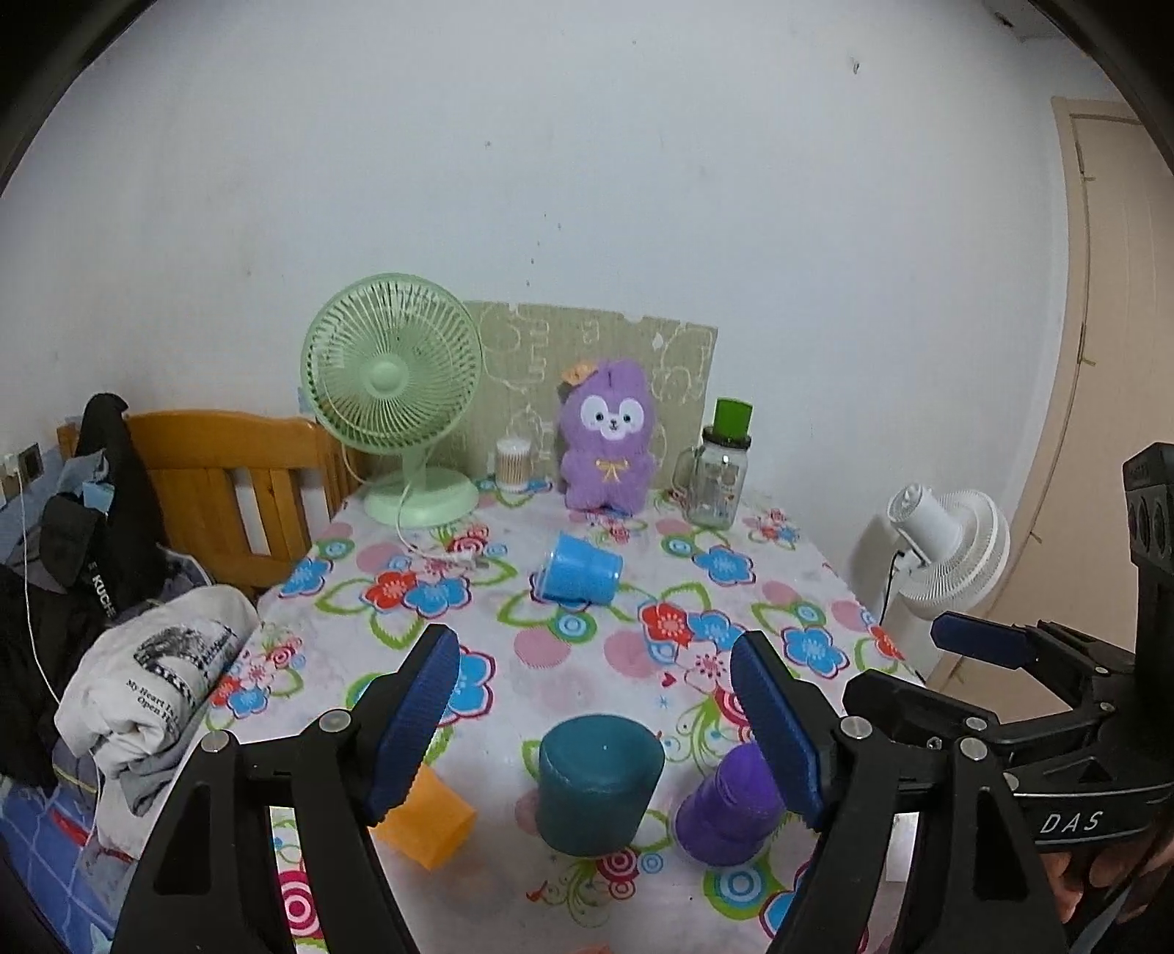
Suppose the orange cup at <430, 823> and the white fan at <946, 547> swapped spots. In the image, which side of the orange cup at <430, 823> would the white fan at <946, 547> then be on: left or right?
left
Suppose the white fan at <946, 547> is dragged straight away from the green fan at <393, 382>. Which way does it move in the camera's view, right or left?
right
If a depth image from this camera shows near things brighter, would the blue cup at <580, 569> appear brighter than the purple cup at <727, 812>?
no
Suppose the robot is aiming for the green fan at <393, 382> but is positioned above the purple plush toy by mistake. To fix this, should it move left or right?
left
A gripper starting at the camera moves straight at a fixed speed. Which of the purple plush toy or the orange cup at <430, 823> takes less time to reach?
the orange cup
